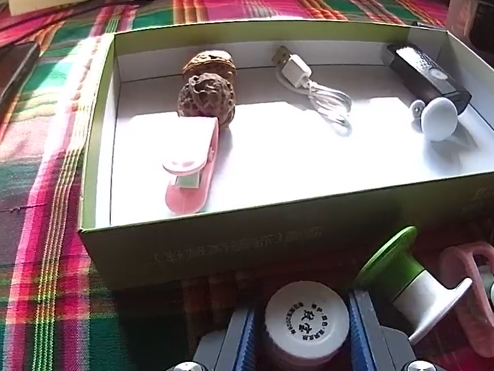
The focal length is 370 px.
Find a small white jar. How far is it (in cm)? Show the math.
Location: (304, 326)
Endpoints: (306, 280), (306, 370)
Size in pixels = 370 - 280 = 90 px
Real size ≈ 2.9 cm
Depth = focal length * real size / size in pixels = 370 * 2.9 / 90 = 11.9 cm
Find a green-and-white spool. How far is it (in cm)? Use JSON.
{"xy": [408, 278], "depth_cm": 12.2}
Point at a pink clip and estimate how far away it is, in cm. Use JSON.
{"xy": [484, 302], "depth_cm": 12.2}
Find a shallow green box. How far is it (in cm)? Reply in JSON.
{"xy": [206, 245], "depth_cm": 11.9}
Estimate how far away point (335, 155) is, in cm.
19.0
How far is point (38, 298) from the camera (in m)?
0.116
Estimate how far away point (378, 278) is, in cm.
12.7
